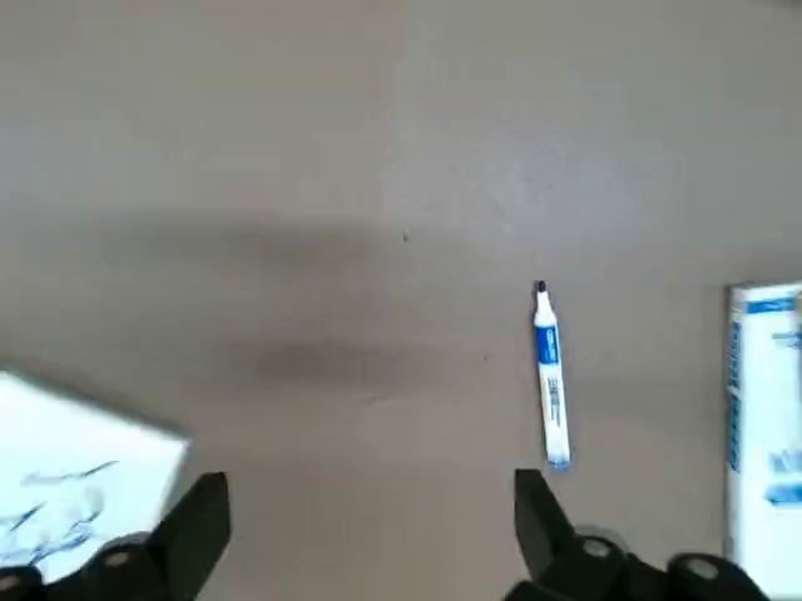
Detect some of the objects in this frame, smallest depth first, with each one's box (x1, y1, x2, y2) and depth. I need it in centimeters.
- white and blue box: [727, 282, 802, 600]; 33.4 cm
- blue and white marker: [534, 280, 571, 470]; 33.8 cm
- small whiteboard: [0, 371, 189, 582]; 35.5 cm

